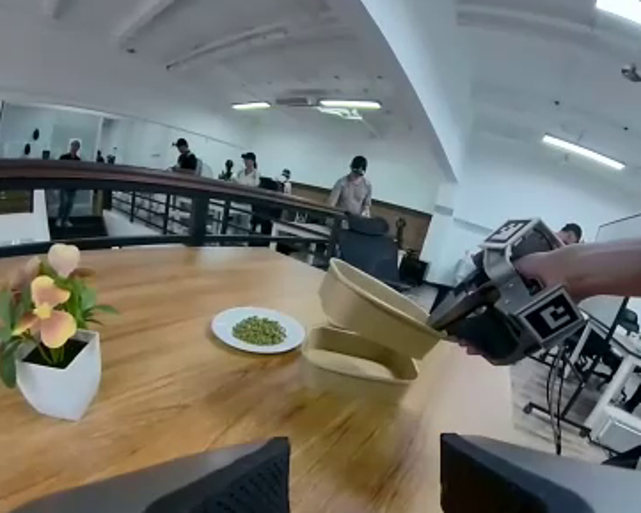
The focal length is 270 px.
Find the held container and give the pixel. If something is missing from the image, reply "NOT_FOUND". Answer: (375, 306)
